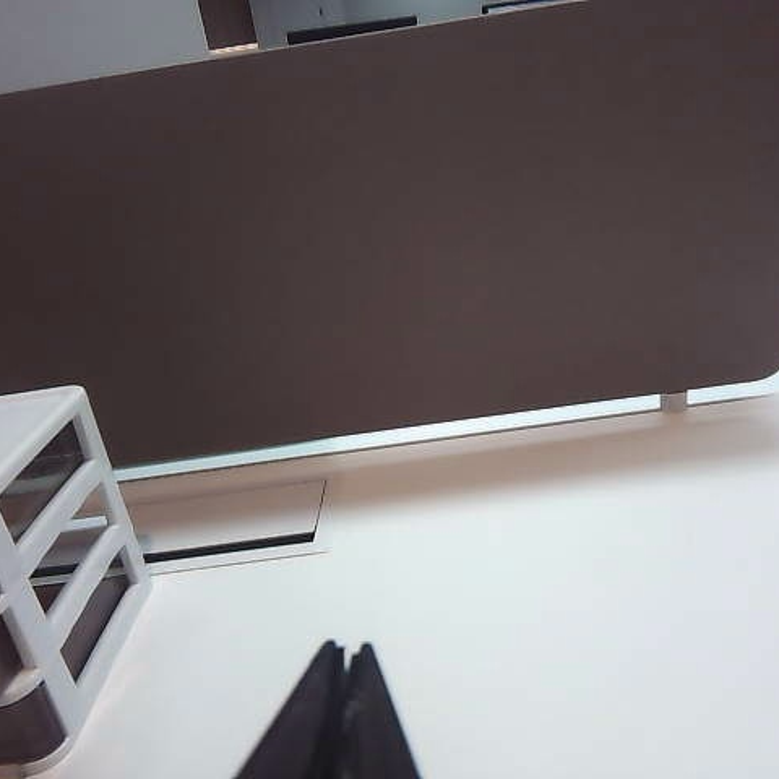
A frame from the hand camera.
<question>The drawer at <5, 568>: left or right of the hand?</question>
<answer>Left</answer>
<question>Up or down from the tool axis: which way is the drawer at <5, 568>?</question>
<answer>Down</answer>
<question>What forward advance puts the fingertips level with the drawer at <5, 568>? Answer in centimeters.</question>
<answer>Around 20.6 cm</answer>
